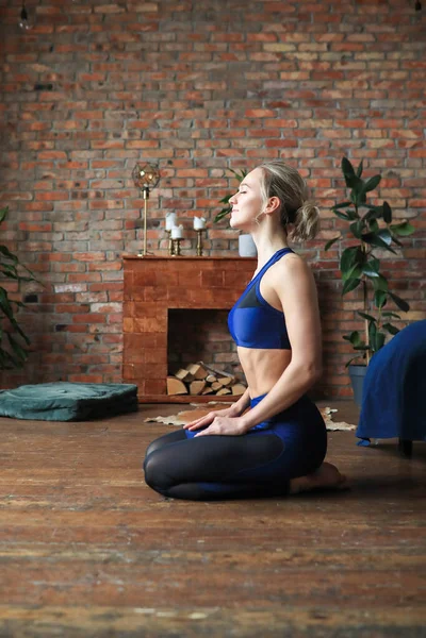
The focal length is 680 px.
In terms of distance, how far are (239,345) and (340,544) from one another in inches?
28.5

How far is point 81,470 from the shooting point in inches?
100

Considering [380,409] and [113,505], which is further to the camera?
[380,409]

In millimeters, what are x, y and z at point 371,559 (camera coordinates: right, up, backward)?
(363, -553, -1557)

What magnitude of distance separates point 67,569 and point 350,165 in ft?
12.6

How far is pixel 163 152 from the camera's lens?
5191 mm

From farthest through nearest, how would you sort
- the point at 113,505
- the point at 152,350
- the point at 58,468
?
the point at 152,350 → the point at 58,468 → the point at 113,505

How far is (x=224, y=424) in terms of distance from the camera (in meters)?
2.03

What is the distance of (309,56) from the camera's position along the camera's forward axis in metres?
5.19

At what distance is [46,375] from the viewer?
17.0 ft

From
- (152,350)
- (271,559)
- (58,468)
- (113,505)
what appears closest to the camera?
(271,559)

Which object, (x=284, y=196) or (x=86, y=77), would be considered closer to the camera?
(x=284, y=196)

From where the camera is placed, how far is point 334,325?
204 inches

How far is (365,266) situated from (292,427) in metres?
2.93

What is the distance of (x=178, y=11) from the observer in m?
5.18

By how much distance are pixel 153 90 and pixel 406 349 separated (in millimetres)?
3284

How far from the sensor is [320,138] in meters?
5.18

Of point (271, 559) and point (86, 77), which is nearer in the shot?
point (271, 559)

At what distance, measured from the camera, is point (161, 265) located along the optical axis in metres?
4.84

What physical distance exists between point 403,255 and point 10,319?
2.95m

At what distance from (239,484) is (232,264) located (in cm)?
294

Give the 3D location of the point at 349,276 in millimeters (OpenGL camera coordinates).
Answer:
(949, 292, -4707)

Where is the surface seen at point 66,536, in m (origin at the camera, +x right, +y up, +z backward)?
(-0.37, -0.56, -1.74)
